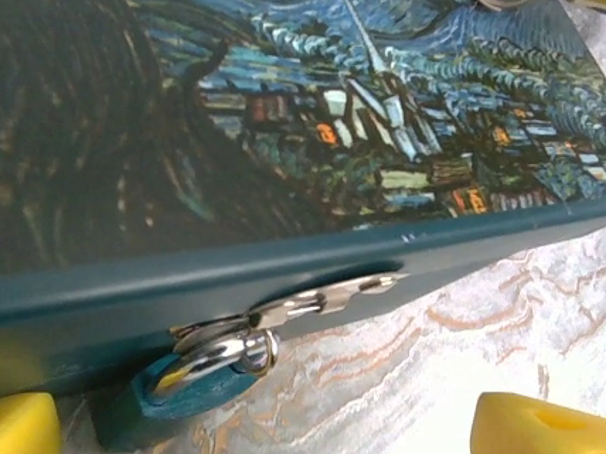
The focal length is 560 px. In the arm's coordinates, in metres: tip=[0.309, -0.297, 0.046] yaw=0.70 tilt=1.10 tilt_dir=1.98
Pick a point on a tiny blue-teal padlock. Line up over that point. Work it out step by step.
Tiny blue-teal padlock: at (159, 419)
Going straight down, the gripper lands at: (194, 451)
Offset right in the picture ≈ -0.014 m
Offset up in the picture ≈ 0.002 m
Picture right, in the arm's axes = (cos(yaw), sin(yaw)) = (cos(0.70), sin(0.70)) = (0.765, 0.644)
Picture up, in the arm's axes = (-sin(yaw), cos(yaw)) = (-0.644, 0.765)
Move = offset right × picture right + offset up × picture up = -0.014 × (0.765, 0.644) + 0.002 × (-0.644, 0.765) = (-0.012, -0.007) m
Target = tip + move = (0.309, -0.297) + (-0.012, -0.007) = (0.297, -0.304) m
Distance to move = √((-0.012)² + (-0.007)²) = 0.014 m
Lined up already (within 0.02 m)? 0.014 < 0.02, so yes
